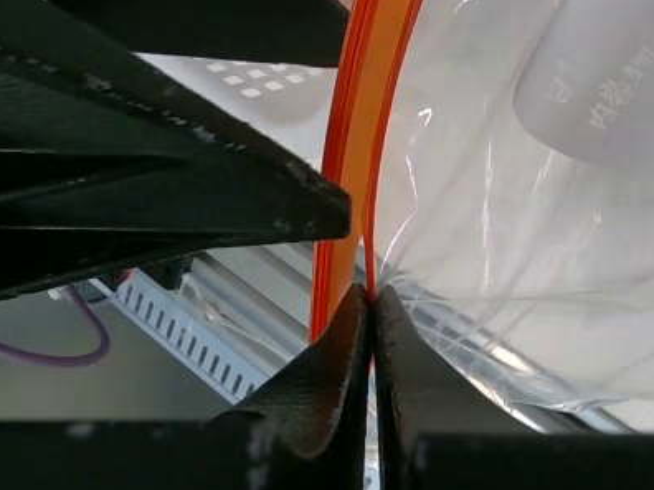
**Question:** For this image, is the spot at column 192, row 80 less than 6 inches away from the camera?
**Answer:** No

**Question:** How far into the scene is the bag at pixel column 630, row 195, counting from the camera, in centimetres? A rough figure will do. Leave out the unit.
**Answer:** 29

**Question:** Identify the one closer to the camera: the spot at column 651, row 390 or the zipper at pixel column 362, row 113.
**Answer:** zipper at pixel column 362, row 113

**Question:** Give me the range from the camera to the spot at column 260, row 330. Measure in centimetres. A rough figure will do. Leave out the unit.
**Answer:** 43

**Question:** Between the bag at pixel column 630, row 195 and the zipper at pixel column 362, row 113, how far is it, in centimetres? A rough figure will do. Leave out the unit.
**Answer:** 21

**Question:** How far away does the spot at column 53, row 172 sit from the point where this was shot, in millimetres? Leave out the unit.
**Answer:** 119

